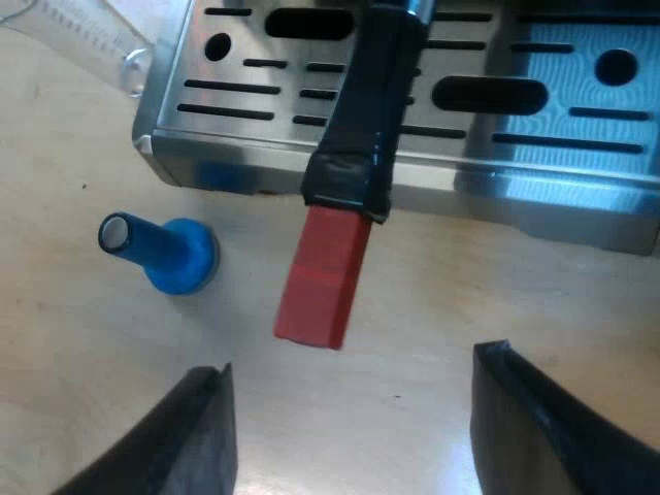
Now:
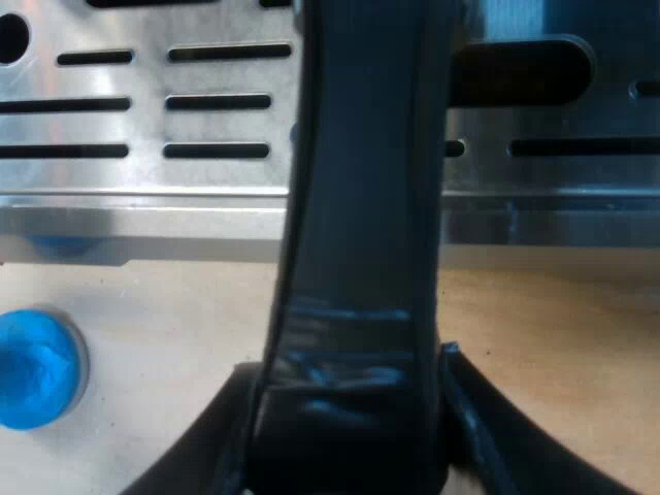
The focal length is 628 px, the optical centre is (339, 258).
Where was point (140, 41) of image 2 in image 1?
[292, 57]
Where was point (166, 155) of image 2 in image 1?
[294, 121]
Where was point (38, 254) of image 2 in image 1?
[204, 179]
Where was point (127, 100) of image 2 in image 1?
[278, 88]
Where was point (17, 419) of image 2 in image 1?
[168, 283]
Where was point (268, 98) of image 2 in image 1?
hidden
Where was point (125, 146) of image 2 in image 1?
[272, 114]
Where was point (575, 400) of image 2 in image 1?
[528, 325]
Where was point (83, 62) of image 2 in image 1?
[258, 64]
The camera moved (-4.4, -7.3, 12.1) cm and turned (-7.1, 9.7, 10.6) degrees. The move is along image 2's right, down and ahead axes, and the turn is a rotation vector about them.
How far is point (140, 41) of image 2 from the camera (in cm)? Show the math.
In image 1: (292, 57)
Lens distortion: small
Corrected for the turn = (292, 57) rotated by (7.1, -9.7, -10.6) degrees = (131, -17)
Parallax in y = -17 - 41 = -58 px
Pixels from centre = -17 - 258 = -275 px
Depth = (focal length * move down - pixels from centre * move ahead) / parallax = (628 * (-7.3) - (-275) * 12.1) / (-58) = (-4584.4 - (-3327.5)) / (-58) = -1256.9 / (-58) = 21.7 cm
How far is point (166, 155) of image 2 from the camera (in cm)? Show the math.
In image 1: (294, 121)
Lens distortion: small
Corrected for the turn = (294, 121) rotated by (7.1, -9.7, -10.6) degrees = (148, 53)
Parallax in y = 53 - 155 = -102 px
Pixels from centre = 53 - 258 = -205 px
Depth = (focal length * move down - pixels from centre * move ahead) / parallax = (628 * (-7.3) - (-205) * 12.1) / (-102) = (-4584.4 - (-2480.5)) / (-102) = -2103.9 / (-102) = 20.6 cm
